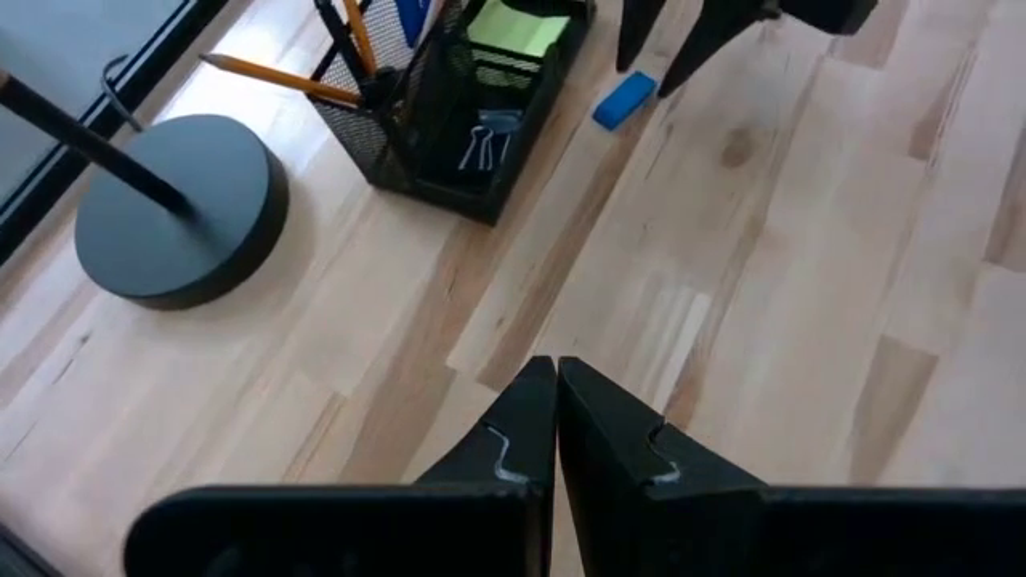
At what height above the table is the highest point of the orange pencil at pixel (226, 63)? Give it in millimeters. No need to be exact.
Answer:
Its top is 145 millimetres up.
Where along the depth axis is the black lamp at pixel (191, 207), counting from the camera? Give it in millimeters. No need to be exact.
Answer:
Its depth is about 372 millimetres.
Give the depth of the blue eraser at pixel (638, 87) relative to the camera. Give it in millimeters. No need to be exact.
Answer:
About 380 millimetres from the camera.
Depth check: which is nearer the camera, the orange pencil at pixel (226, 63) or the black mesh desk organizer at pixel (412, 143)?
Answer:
the orange pencil
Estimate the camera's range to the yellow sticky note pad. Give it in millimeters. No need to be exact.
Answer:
Somewhere near 423 millimetres.
